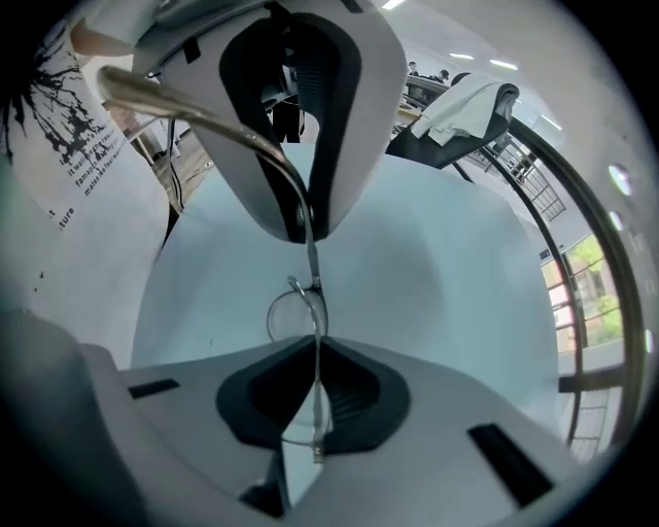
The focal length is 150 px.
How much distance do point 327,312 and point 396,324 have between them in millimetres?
70

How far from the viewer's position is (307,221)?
0.065 meters

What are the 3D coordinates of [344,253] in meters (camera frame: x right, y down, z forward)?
(0.023, -0.009, 0.169)

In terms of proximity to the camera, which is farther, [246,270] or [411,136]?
[411,136]

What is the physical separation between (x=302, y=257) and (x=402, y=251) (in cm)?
11.9

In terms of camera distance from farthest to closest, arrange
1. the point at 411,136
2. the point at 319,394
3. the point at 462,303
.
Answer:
the point at 411,136 → the point at 462,303 → the point at 319,394

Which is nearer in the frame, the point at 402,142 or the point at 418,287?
the point at 418,287

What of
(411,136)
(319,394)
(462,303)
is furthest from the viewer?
(411,136)

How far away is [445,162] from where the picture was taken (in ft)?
1.346

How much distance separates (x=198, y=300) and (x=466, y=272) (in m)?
0.333

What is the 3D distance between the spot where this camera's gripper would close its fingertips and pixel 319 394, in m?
0.071

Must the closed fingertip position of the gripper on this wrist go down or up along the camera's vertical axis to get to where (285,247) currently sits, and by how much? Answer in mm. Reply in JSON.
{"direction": "up", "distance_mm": 69}

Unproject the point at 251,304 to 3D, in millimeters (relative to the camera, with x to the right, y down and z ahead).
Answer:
(-68, 40, 138)

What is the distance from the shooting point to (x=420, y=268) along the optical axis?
168 mm

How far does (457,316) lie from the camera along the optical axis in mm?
144

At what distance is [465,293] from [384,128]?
21.5 centimetres

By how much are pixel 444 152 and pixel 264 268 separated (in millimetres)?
688

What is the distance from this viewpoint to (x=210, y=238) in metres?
0.164

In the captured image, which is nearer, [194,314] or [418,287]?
[194,314]

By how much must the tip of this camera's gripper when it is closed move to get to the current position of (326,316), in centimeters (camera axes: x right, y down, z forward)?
(1.0, -0.3, 3.2)

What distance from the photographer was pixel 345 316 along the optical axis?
0.140 m

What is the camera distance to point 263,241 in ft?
0.550

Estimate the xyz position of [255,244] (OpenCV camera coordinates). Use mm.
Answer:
(-75, -20, 165)

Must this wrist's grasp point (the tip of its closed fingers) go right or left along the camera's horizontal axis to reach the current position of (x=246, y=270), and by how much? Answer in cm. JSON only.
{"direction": "left", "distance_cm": 7.2}

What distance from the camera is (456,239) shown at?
0.640ft

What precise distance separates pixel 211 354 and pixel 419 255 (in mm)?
251

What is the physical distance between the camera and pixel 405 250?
177 mm
